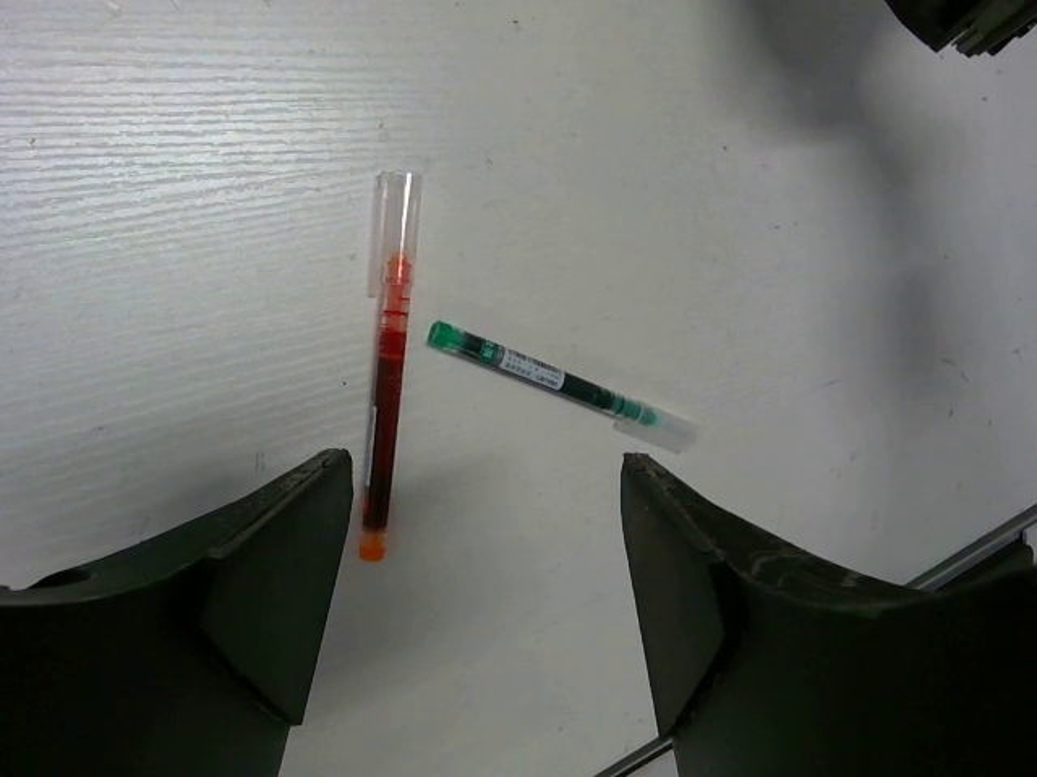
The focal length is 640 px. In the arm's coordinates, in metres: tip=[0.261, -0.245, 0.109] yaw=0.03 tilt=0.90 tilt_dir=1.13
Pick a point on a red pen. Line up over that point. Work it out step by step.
Red pen: at (397, 190)
Going straight down, the gripper lands at: (363, 415)
Gap right in the image ~ 0.013 m
Gap up in the image ~ 0.081 m
Image right, in the arm's axes = (cos(yaw), sin(yaw)) = (cos(0.03), sin(0.03)) = (1.000, 0.030)
Image up, in the arm's axes = (-sin(yaw), cos(yaw)) = (-0.030, 1.000)
Move = gap right * image right + gap up * image up = 0.013 * (1.000, 0.030) + 0.081 * (-0.030, 1.000) = (0.011, 0.081) m
New position = tip + move = (0.261, -0.245) + (0.011, 0.081) = (0.272, -0.164) m
Distance to move = sqrt(0.011**2 + 0.081**2) = 0.082 m
Lined up before moving (within 0.02 m)? 0.082 >= 0.02, so no
